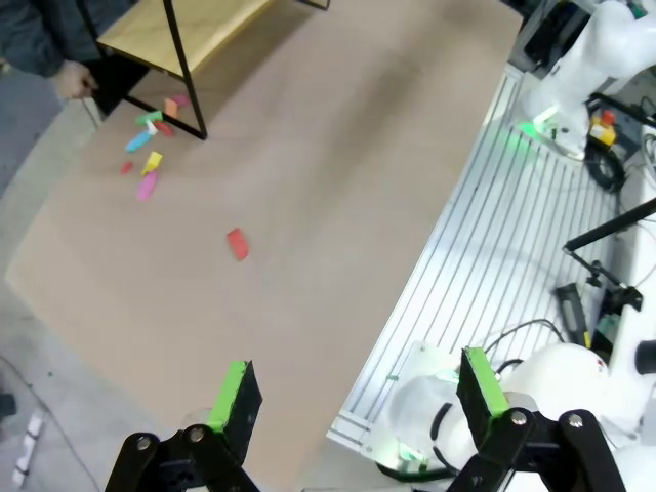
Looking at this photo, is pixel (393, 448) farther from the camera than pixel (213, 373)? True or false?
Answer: True
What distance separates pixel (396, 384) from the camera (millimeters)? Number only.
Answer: 655
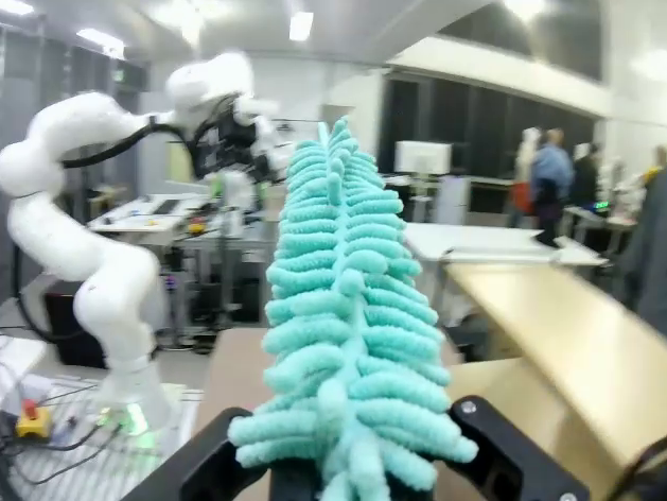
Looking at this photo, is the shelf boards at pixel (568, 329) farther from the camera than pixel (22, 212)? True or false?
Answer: False
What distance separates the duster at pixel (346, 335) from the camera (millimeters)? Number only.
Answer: 99
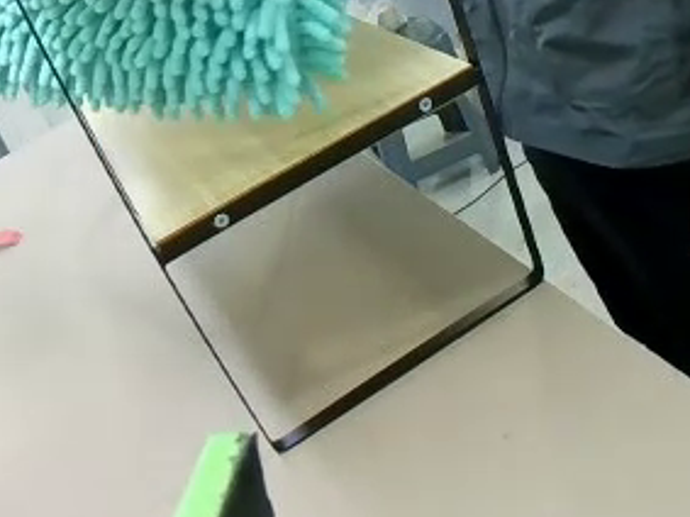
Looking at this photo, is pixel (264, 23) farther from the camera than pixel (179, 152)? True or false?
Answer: False
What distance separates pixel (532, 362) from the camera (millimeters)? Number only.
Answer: 513
